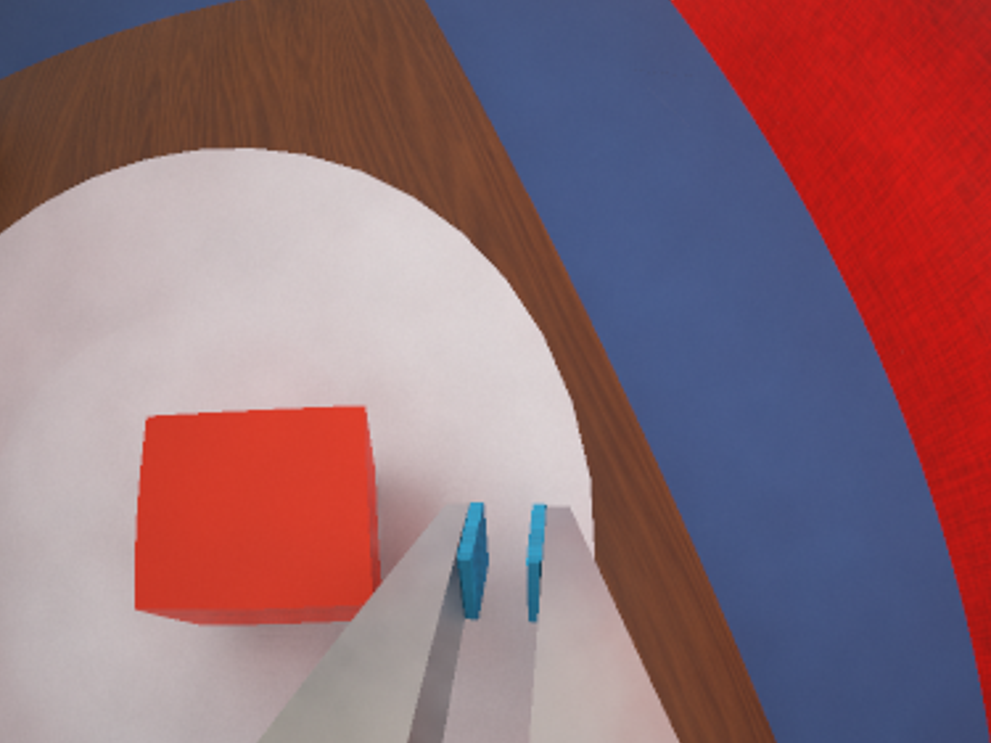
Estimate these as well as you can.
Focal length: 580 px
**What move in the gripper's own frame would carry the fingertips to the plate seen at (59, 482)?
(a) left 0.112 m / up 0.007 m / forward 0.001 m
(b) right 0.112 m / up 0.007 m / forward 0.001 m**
(a)

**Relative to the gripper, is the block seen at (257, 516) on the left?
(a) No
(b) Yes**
(b)

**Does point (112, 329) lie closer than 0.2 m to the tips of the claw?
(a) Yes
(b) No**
(a)

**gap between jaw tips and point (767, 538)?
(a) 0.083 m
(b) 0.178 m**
(a)

